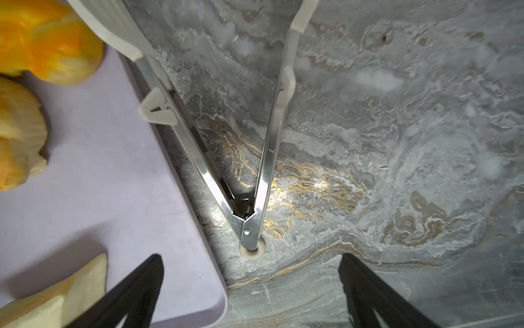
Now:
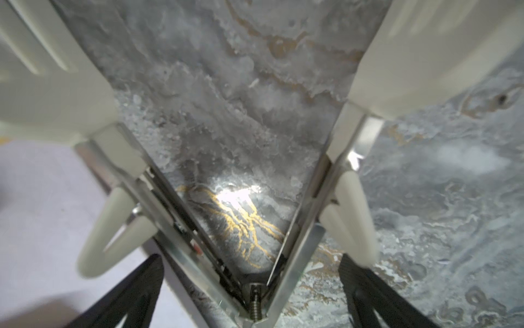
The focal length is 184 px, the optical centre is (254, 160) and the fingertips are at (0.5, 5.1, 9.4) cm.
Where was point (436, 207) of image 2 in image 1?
[366, 120]
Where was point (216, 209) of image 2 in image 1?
[215, 134]
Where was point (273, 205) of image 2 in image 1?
[254, 127]
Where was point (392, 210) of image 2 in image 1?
[337, 124]
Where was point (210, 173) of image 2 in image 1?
[210, 104]
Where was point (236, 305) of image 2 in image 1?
[231, 206]
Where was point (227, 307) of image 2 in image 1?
[224, 205]
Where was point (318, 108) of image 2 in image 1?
[275, 52]
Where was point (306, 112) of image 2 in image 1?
[268, 55]
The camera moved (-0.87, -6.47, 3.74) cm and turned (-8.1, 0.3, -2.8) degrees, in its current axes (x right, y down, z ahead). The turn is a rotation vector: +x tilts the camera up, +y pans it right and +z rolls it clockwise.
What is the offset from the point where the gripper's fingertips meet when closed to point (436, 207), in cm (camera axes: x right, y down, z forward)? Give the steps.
In image 1: (366, 120)
Lens distortion: small
With the camera's turn undone = (366, 120) rotated by (8.1, -0.3, 2.8) degrees = (372, 98)
Disparity in y = 98 - 207 = -109 px
Pixels from centre = 98 - 160 = -62 px
Depth = (focal length * move down - pixels from centre * move ahead) / disparity = (184 * (-6.47) - (-62) * 3.74) / (-109) = (-1190.48 - (-231.88)) / (-109) = -958.6 / (-109) = 8.8 cm
Right of the camera: about 8.8 cm
Down from the camera: about 2.1 cm
Offset = (right, down, depth) - fingertips = (8.8, 2.1, 8.8) - (0.5, 5.1, 9.4) = (8.3, -3.0, -0.6) cm
Between the fingers? no
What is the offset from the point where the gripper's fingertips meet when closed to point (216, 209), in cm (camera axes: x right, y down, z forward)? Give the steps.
In image 1: (215, 134)
Lens distortion: small
With the camera's turn undone = (215, 134) rotated by (8.1, -0.3, 2.8) degrees = (215, 105)
Disparity in y = 105 - 209 = -104 px
Pixels from centre = 105 - 160 = -55 px
Depth = (focal length * move down - pixels from centre * move ahead) / disparity = (184 * (-6.47) - (-55) * 3.74) / (-104) = (-1190.48 - (-205.7)) / (-104) = -984.78 / (-104) = 9.5 cm
Right of the camera: about -1.9 cm
Down from the camera: about 2.3 cm
Offset = (right, down, depth) - fingertips = (-1.9, 2.3, 9.5) - (0.5, 5.1, 9.4) = (-2.4, -2.8, 0.1) cm
Between the fingers? no
